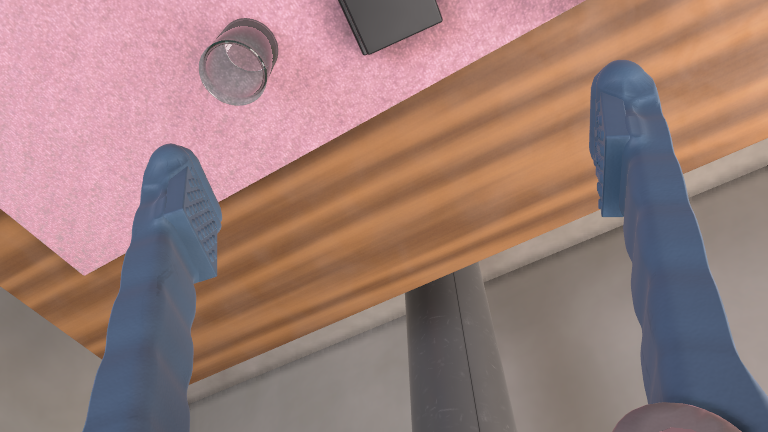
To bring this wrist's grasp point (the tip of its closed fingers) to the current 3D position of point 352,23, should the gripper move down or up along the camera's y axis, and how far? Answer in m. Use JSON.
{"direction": "up", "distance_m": 0.121}

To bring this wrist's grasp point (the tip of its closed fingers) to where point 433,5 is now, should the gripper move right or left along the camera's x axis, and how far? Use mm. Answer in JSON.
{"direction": "right", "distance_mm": 32}

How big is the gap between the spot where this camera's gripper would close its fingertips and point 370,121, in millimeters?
289

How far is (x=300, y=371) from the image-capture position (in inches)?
66.44

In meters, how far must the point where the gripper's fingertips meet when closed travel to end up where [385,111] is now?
0.285

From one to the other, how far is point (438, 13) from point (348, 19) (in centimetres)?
6.7

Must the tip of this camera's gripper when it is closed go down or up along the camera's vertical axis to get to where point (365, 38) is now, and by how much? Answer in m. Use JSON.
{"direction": "up", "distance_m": 0.105}

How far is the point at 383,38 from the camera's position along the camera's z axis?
383mm

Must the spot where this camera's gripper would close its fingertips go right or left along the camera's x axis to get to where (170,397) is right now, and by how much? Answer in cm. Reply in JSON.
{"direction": "left", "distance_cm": 4.5}

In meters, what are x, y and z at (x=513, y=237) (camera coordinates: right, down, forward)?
(0.130, 0.022, 0.533)

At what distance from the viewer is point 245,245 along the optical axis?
53.7cm

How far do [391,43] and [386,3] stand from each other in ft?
0.092

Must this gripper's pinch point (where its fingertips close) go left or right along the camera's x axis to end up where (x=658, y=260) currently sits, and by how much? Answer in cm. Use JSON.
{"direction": "right", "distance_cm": 4.8}

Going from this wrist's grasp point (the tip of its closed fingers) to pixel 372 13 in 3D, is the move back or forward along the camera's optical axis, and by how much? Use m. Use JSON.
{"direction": "forward", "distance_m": 0.198}

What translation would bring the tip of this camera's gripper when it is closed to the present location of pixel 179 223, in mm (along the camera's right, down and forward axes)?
(-59, 25, -30)

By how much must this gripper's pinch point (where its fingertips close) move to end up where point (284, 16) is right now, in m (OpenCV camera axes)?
(-0.077, -0.126, 0.221)

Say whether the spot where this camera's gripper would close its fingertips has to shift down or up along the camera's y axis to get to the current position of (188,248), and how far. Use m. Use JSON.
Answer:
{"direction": "down", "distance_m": 0.032}

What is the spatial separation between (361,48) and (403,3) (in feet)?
0.168

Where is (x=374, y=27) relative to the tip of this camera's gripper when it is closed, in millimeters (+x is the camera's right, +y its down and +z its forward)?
(-9, -112, 203)

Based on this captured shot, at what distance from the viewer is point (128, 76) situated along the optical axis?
423 millimetres
